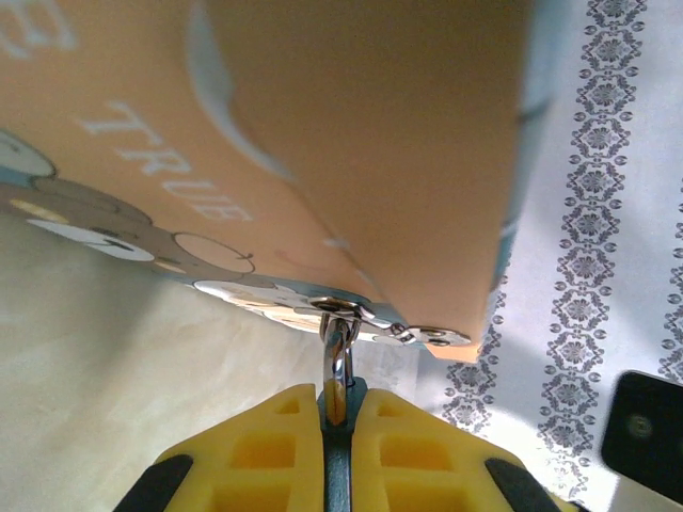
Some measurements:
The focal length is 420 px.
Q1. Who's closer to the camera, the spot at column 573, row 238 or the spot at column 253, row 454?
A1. The spot at column 253, row 454

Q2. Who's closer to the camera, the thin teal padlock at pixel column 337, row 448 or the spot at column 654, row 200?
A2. The thin teal padlock at pixel column 337, row 448

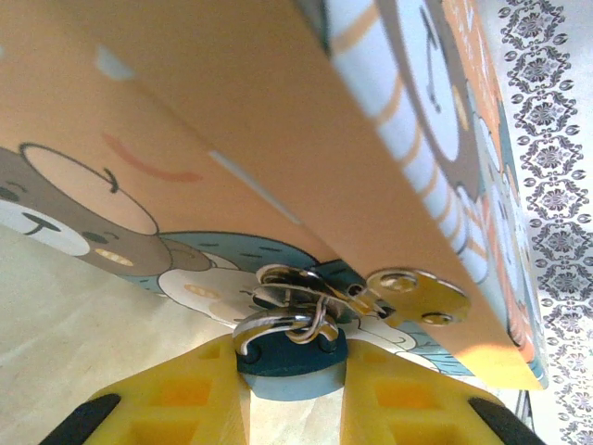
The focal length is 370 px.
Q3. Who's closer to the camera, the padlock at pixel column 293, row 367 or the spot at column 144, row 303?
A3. The padlock at pixel column 293, row 367

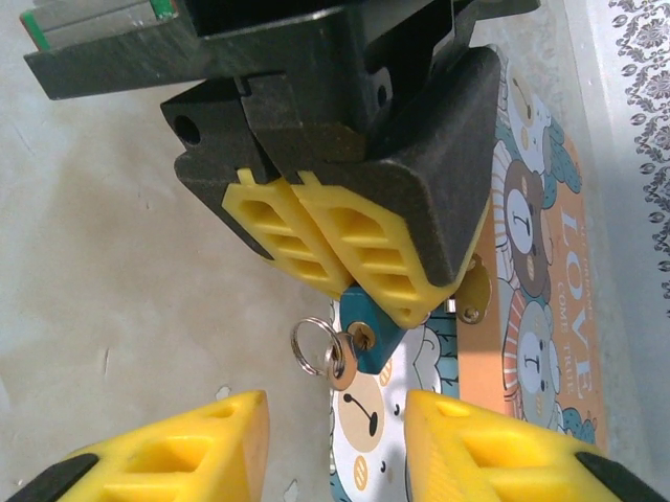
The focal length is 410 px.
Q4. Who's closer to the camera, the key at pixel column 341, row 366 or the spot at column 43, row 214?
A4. The key at pixel column 341, row 366

